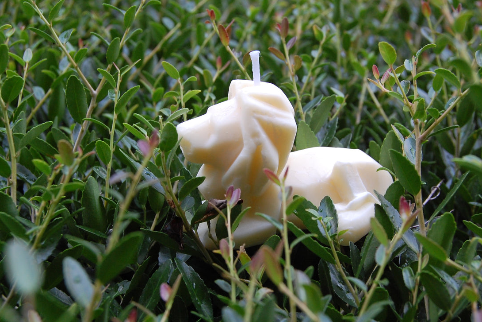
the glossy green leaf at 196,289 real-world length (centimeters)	2.8
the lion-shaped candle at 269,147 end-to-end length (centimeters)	8.7
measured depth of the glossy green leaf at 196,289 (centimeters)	29.2
